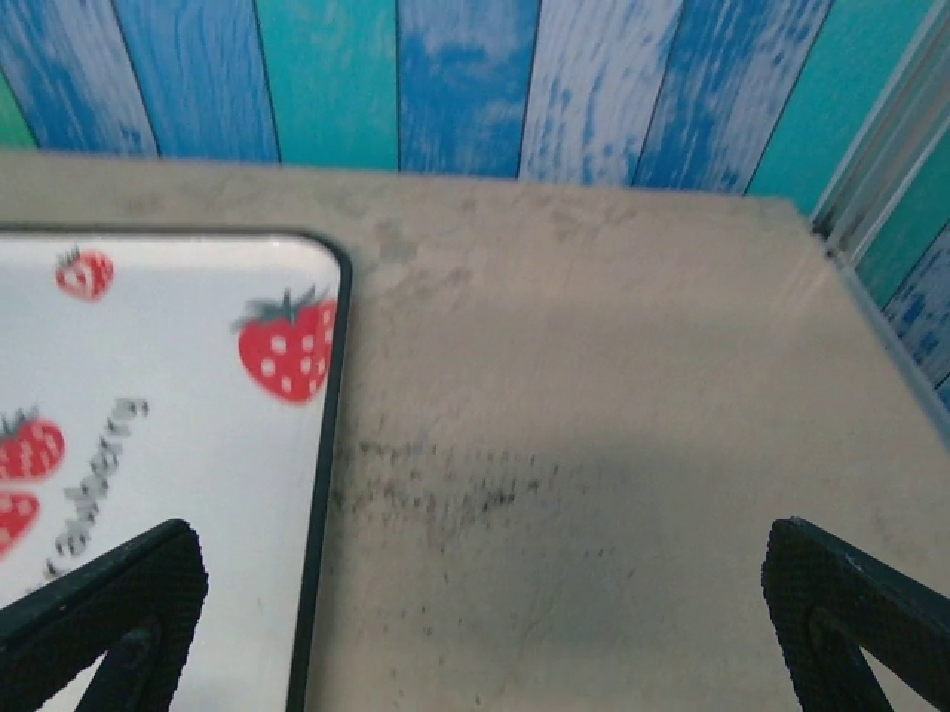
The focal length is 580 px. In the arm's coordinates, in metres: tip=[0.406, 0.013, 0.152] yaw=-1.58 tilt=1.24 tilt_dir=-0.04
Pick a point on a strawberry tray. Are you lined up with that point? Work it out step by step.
Strawberry tray: pixel (172, 356)
Spot straight below the gripper: below the image
Offset right in the image ≈ -0.154 m
Offset up in the image ≈ 0.166 m
Image right, in the arm's axes = (cos(yaw), sin(yaw)) = (cos(-1.58), sin(-1.58)) = (-0.009, -1.000)
Image up, in the arm's axes = (-sin(yaw), cos(yaw)) = (1.000, -0.009)
Move = offset right × image right + offset up × image up = -0.154 × (-0.009, -1.000) + 0.166 × (1.000, -0.009) = (0.167, 0.153) m
Target = tip + move = (0.406, 0.013) + (0.167, 0.153) = (0.573, 0.166) m
Length of the move = √(0.167² + 0.153²) = 0.226 m
Lined up (within 0.02 m)? 0.226 ≥ 0.02, so no
